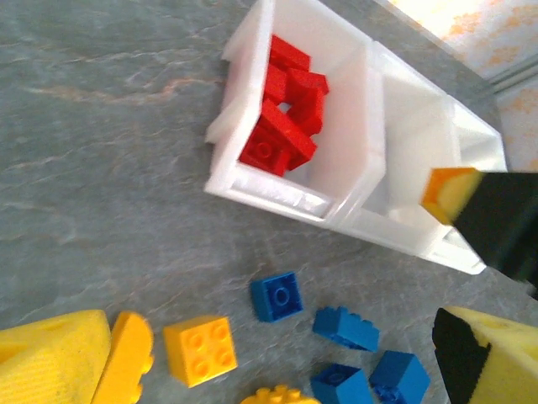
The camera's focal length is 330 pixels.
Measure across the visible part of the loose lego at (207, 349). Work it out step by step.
Physical size ≈ 4.5 cm
Edge pixels: (167, 357), (233, 344)
Size in the image = √((233 - 167)² + (357 - 344)²) = 67 px
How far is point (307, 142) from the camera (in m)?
0.30
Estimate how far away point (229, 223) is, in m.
0.27
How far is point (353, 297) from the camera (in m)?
0.33
